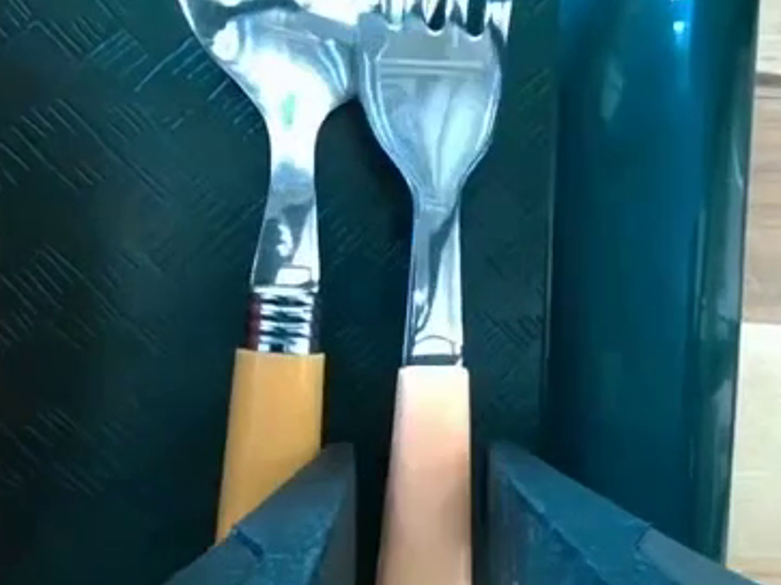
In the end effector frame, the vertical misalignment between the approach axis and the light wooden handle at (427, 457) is 5 mm up.
